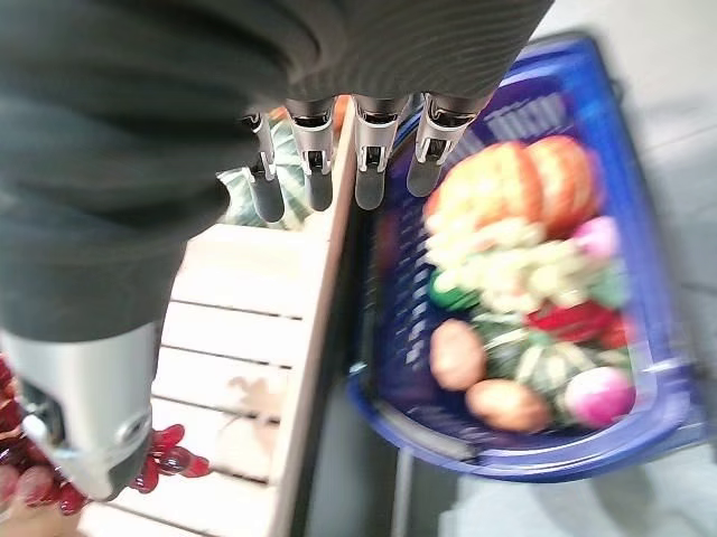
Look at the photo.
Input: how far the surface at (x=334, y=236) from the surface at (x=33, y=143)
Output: 15.2 inches
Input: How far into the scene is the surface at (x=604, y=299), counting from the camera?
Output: 14.1 inches
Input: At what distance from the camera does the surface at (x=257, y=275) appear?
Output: 21.6 inches
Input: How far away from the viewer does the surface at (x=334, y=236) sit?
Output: 16.6 inches
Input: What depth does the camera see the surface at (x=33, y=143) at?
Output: 1.6 inches
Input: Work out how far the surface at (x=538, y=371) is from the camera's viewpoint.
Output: 17.7 inches
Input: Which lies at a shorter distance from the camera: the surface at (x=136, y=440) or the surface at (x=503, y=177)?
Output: The surface at (x=136, y=440)
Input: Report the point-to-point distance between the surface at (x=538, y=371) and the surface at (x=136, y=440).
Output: 18.8 inches
